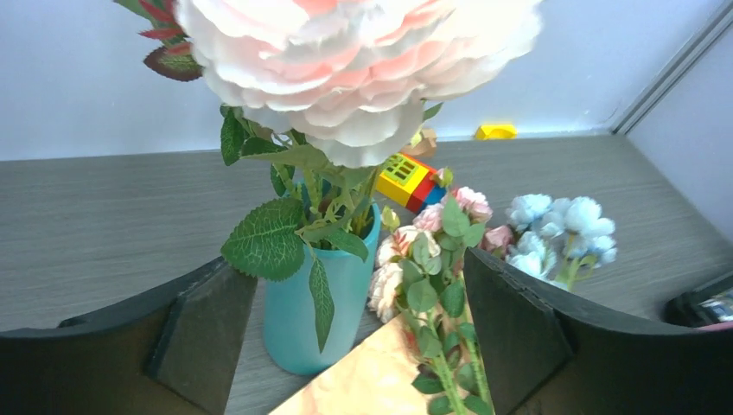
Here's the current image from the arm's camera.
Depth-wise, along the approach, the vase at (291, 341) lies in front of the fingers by 3.8 cm.
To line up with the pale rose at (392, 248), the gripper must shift right.
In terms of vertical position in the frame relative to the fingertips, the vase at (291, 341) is further down.
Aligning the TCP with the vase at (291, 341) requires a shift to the left.
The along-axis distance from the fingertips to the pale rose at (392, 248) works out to 16.6 cm.
